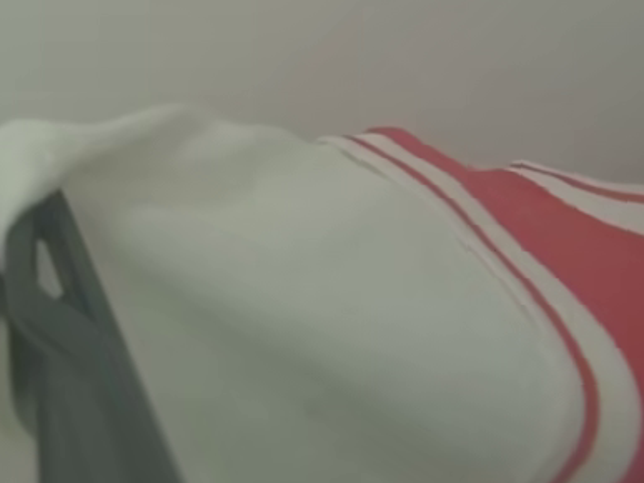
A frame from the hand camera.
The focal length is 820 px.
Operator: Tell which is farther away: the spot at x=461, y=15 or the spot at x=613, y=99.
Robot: The spot at x=613, y=99.
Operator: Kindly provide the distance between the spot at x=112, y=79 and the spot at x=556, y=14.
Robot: Approximately 178 mm.
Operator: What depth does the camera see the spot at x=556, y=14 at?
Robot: Approximately 351 mm.
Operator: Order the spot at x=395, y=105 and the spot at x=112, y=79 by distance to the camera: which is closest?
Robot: The spot at x=112, y=79.
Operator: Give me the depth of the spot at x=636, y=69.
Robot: Approximately 384 mm.
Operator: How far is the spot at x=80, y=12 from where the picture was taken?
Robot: Approximately 257 mm.
